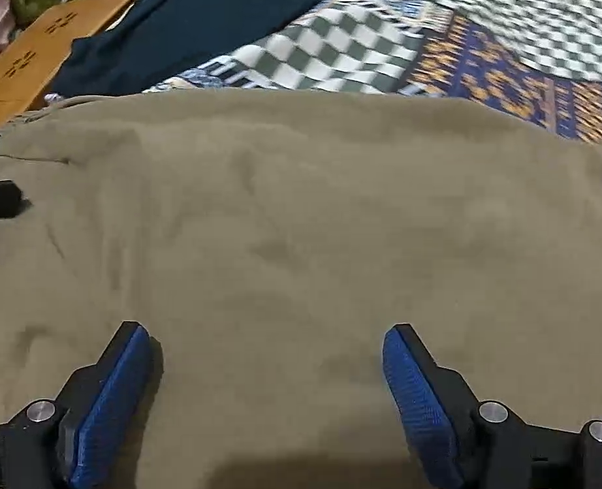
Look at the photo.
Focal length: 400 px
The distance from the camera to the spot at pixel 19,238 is 6 inches.
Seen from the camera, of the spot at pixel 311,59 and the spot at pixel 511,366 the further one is the spot at pixel 311,59.
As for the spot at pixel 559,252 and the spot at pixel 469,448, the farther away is the spot at pixel 559,252.
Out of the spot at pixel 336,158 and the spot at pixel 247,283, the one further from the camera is the spot at pixel 336,158.
